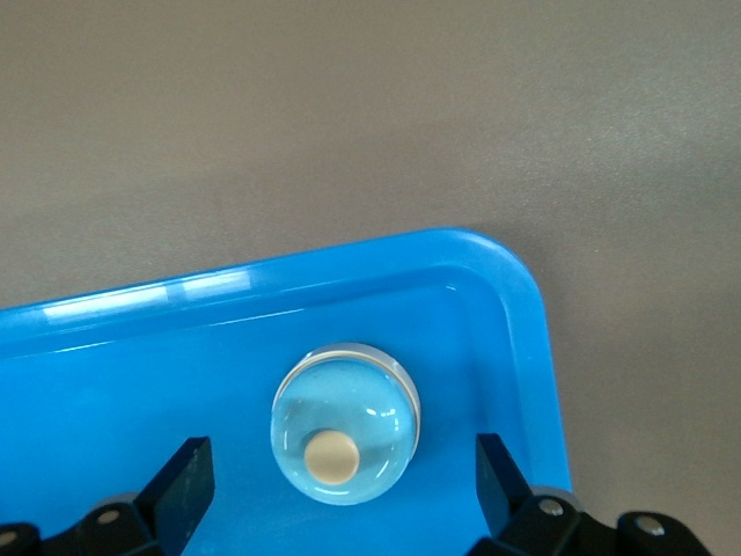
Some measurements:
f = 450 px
Query: In the wrist view, how should the gripper be shifted to sit in line with the light-blue bell?
Result: Jog 0.1 centimeters to the right and 0.7 centimeters up.
